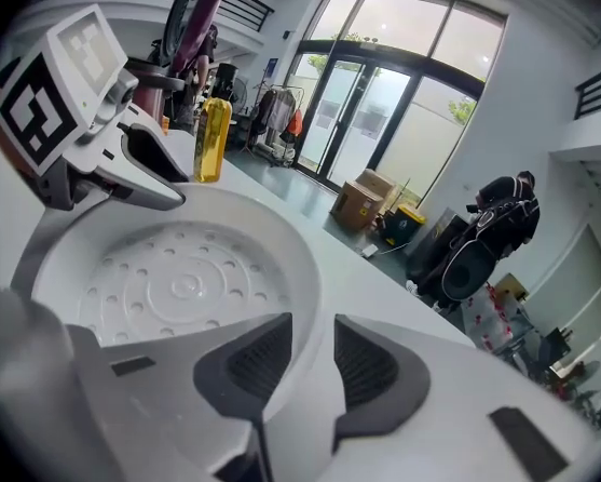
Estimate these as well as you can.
Does the spot at pixel (255,133) lie beyond 600 centimetres of the camera?
Nope.
I want the one farther from the camera, the spot at pixel (391,266) or the spot at pixel (384,171).
The spot at pixel (384,171).
What depth does the camera see the spot at pixel (410,219) at, in centimeters? A rough figure will do. Say it as you would aloud.
One hundred seventy-two centimetres.
I want to know how far the spot at pixel (367,185) is from the camera. Give it in centimeters. A rough figure will do. Say it as you would aloud.
Two hundred five centimetres.
Estimate how far the spot at pixel (410,219) lies from the spot at pixel (368,145) in the physical scene. Give it in centimeters. A rough figure will do. Say it as you would aloud.
One hundred forty-five centimetres.
How far away from the viewer does the spot at pixel (368,145) sit, in centimeters? A rough figure will do. Say it as you would aloud.
Two hundred twenty-nine centimetres.
